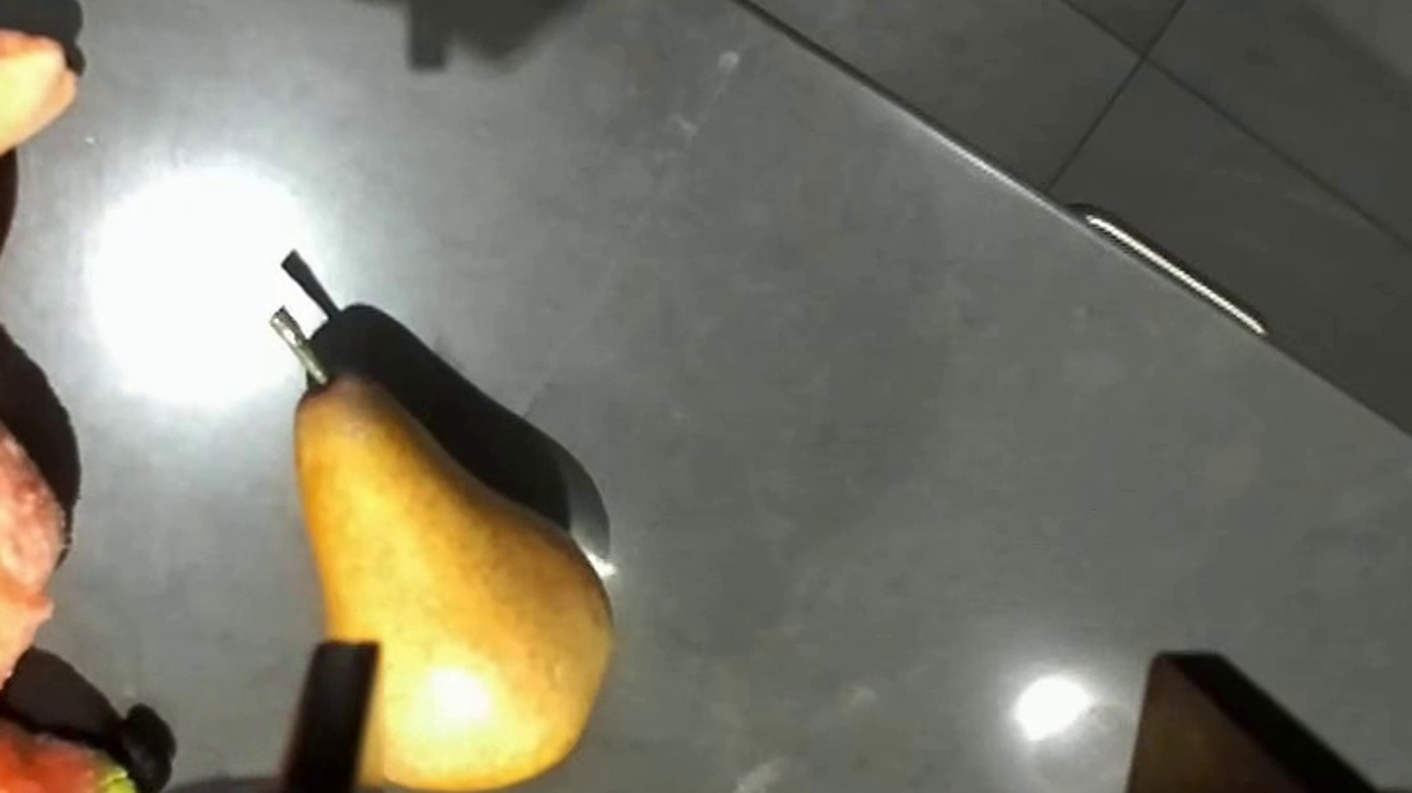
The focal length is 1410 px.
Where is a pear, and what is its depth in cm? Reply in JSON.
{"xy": [460, 582], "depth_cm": 29.9}
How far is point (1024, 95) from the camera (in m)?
1.28
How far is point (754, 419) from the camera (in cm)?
35.1
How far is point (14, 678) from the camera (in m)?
0.36
